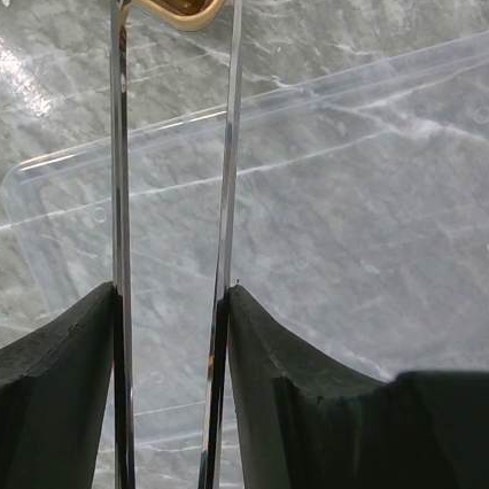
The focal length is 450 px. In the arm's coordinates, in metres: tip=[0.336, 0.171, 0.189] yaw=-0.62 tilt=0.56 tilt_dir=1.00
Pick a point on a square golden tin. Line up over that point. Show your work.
Square golden tin: pixel (186, 7)
Going straight down, the gripper lands at: (189, 186)
Error right in the image ≈ 0.000 m
Error up in the image ≈ 0.106 m
Image right, in the arm's axes = (cos(yaw), sin(yaw)) = (cos(-0.62), sin(-0.62)) = (0.814, -0.581)
Image up, in the arm's axes = (-sin(yaw), cos(yaw)) = (0.581, 0.814)
Move = error right × image right + error up × image up = 0.000 × (0.814, -0.581) + 0.106 × (0.581, 0.814) = (0.062, 0.086) m
Goal = tip + move = (0.336, 0.171) + (0.062, 0.086) = (0.398, 0.257) m
Distance to move = √(0.062² + 0.086²) = 0.106 m
Lined up already (within 0.02 m)? 0.106 ≥ 0.02, so no
